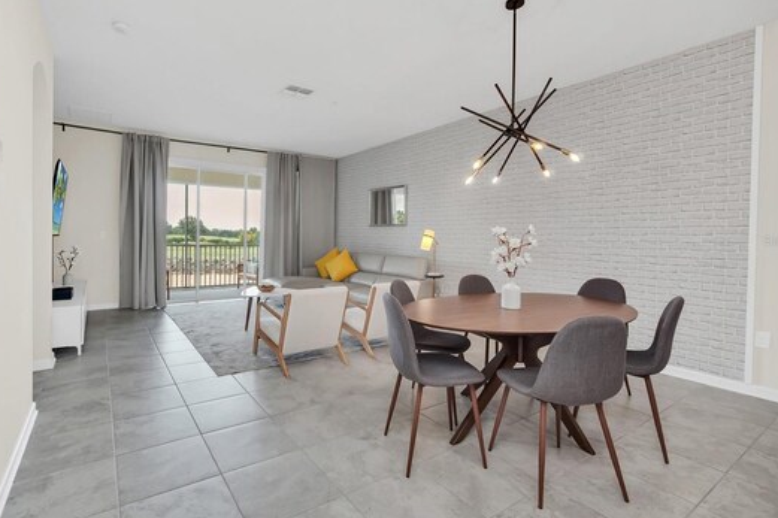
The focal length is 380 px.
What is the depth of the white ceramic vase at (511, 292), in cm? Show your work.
Edges: (511, 278), (511, 310)
True span ≈ 21.0 cm
Span in pixels = 310 - 278 = 32 px
Depth = focal length × true span / span in pixels = 380 × 21.0 / 32 = 249.4 cm
